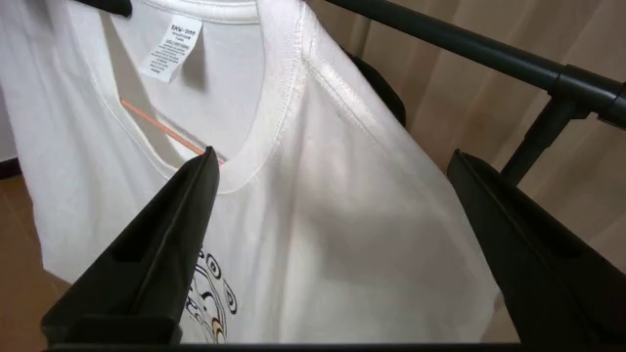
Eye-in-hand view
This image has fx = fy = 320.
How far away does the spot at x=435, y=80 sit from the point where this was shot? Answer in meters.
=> Looking through the camera, the spot at x=435, y=80 is about 0.683 m away.
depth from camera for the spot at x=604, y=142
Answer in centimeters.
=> The range from the camera to the spot at x=604, y=142 is 52.6 cm.
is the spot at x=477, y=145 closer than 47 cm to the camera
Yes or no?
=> no
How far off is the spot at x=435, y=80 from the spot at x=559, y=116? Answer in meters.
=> distance from the spot at x=559, y=116 to the spot at x=435, y=80 is roughly 0.458 m
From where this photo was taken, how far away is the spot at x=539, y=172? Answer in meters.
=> The z-distance from the camera to the spot at x=539, y=172 is 0.623 m.
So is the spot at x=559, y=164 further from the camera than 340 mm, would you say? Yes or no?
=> yes
